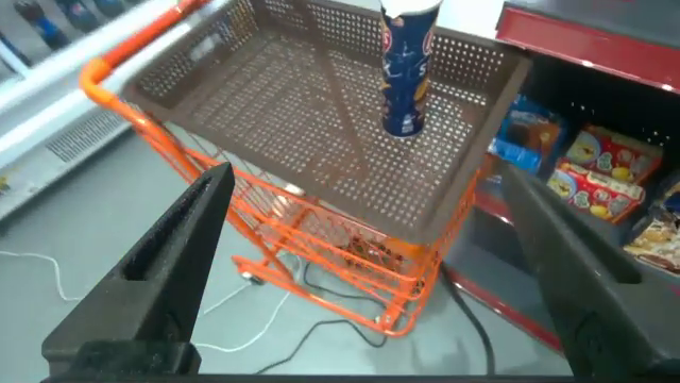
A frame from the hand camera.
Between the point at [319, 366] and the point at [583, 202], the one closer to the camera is the point at [583, 202].
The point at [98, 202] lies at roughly 147.2 cm from the camera.
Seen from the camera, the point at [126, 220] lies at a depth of 141.3 cm.
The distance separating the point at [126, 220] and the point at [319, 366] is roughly 97.6 cm.
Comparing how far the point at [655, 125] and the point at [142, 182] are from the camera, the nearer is the point at [655, 125].
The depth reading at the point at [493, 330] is 105.3 cm.
